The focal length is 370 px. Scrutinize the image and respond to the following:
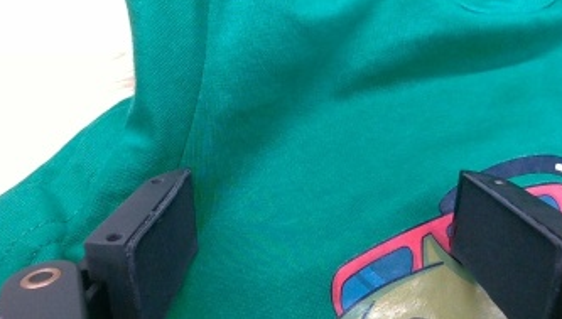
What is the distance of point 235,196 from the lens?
0.10 m

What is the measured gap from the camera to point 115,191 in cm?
9.7

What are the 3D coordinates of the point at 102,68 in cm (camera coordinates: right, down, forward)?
(-6.7, -3.4, 14.1)

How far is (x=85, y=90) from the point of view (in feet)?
0.44

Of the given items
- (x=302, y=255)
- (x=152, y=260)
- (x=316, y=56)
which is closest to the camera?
(x=152, y=260)

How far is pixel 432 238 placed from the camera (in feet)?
0.30

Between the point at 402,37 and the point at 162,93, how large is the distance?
0.08 m

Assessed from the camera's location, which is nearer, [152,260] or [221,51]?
[152,260]

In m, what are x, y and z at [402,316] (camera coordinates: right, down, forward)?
(0.028, 0.037, 0.083)

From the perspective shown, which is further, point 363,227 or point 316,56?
point 316,56

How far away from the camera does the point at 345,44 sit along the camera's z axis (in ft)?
0.40

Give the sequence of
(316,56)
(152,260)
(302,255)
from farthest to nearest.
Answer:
(316,56), (302,255), (152,260)

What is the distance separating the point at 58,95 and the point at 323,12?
98mm

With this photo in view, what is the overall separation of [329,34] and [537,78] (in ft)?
0.24

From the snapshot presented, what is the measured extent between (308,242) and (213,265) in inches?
0.97

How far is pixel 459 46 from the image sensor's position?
0.409ft

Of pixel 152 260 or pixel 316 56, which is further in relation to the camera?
pixel 316 56

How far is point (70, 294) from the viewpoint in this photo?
0.06 metres

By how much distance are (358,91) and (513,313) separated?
75mm

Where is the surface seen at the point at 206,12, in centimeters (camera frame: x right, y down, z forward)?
(-2.4, -4.7, 11.9)

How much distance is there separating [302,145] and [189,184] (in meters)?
0.04

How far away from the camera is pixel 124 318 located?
0.214 feet

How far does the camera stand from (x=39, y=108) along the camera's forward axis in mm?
131
